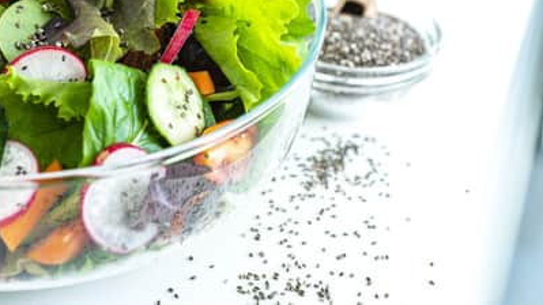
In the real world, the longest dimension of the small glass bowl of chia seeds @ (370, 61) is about 0.067 metres.
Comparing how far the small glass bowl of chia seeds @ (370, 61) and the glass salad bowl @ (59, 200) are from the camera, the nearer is the glass salad bowl.
